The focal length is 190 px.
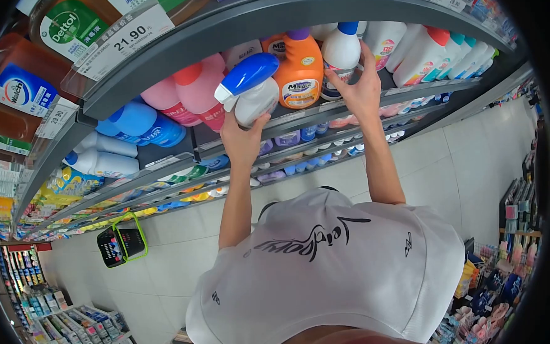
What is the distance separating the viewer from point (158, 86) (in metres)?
0.245

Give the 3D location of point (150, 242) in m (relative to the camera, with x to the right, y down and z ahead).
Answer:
(-1.338, 0.773, 1.656)

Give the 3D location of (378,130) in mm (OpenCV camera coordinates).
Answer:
(195, -77, 315)

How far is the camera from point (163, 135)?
1.246 feet

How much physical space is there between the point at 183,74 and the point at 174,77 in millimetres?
18

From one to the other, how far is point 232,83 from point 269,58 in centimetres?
6.3

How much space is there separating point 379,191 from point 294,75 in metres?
0.306

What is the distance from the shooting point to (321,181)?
1.614 meters

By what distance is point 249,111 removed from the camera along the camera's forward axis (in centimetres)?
30.4

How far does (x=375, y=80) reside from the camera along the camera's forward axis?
0.885ft

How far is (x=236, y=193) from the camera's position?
386 mm

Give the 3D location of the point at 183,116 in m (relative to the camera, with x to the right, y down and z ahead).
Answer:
(-0.204, -0.127, 0.384)

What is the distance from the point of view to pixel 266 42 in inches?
13.88

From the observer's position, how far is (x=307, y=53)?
25.7 cm

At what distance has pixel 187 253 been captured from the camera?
4.906 ft
